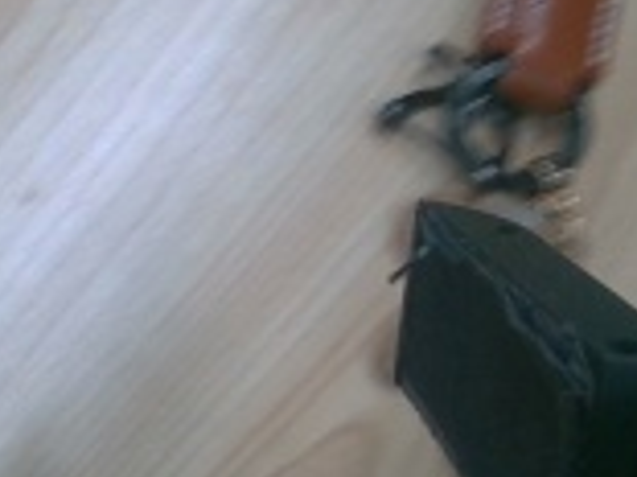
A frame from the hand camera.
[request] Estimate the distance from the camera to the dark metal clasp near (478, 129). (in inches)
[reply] 7.6 inches
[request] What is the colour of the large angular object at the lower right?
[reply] Black or very dark grey
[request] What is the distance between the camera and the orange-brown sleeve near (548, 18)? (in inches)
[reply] 7.8 inches
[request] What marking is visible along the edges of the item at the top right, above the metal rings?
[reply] Pale stitch-like marks
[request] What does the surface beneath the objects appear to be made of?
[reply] Wood or wood-effect laminate
